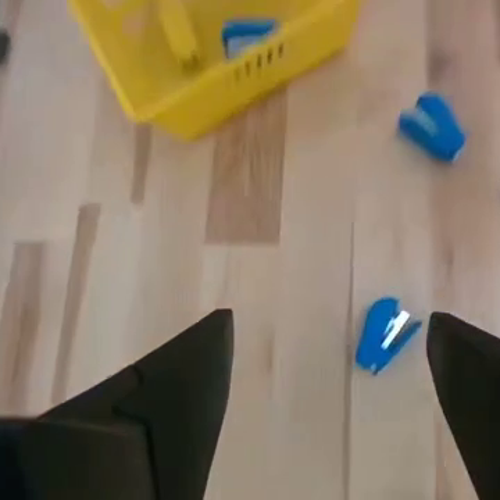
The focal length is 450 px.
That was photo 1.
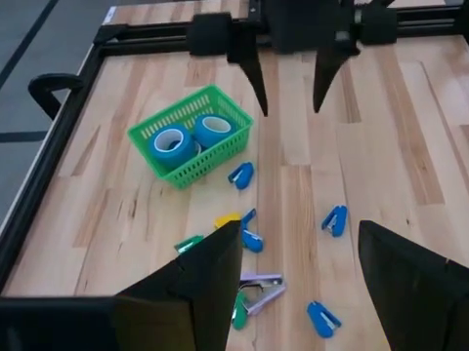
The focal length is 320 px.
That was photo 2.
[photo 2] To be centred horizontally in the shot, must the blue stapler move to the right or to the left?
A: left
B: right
A: left
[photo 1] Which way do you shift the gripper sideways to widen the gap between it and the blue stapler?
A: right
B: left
B: left
